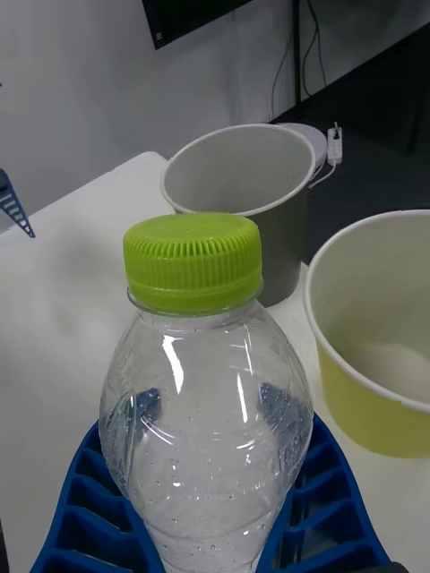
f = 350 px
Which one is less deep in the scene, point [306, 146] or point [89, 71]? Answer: Point [306, 146]
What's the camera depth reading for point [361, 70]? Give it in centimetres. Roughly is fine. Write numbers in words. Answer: Two hundred seventy-seven centimetres
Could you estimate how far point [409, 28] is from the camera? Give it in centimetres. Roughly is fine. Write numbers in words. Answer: Two hundred eighty centimetres
